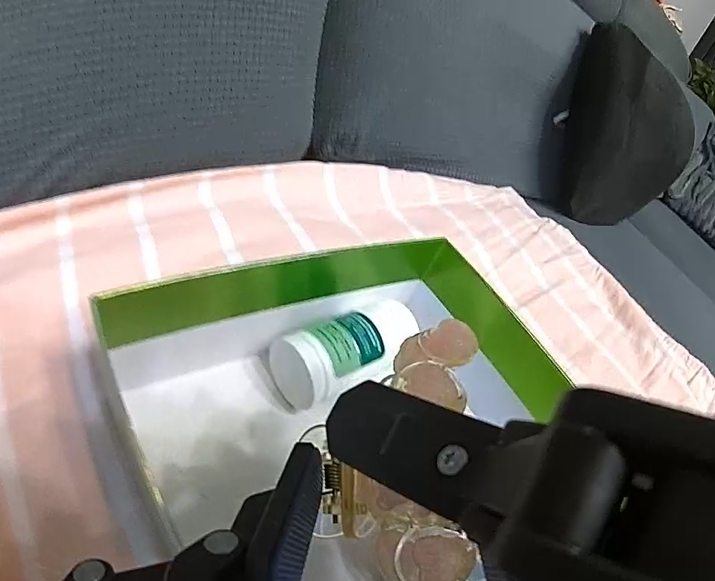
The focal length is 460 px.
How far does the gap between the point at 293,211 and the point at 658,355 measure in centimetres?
36.1

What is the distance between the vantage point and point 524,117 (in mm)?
521

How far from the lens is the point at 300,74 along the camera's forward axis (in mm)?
354

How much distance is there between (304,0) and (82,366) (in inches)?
12.06

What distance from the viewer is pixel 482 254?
40.0 centimetres

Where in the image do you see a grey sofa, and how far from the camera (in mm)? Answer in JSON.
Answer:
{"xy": [103, 19], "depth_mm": 214}

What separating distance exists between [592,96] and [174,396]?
57.8cm

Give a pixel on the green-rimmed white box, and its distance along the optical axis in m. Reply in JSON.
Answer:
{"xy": [282, 284], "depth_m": 0.219}

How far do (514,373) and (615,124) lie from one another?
0.440 metres

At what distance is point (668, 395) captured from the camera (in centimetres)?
33.8

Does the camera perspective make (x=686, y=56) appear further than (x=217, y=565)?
Yes

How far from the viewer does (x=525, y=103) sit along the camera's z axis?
511 mm

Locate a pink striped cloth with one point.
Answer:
(6,332)

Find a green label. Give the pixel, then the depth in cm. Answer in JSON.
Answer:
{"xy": [338, 351], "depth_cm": 22.2}

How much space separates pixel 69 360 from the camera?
8.14 inches

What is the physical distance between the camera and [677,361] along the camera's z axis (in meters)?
0.371

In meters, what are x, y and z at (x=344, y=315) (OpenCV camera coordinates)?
(-0.007, 0.013, 0.245)

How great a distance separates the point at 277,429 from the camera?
22.1cm

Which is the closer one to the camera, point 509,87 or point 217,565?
point 217,565

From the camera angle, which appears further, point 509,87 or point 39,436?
point 509,87

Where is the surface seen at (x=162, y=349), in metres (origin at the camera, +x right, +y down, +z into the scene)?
(-0.091, 0.025, 0.199)
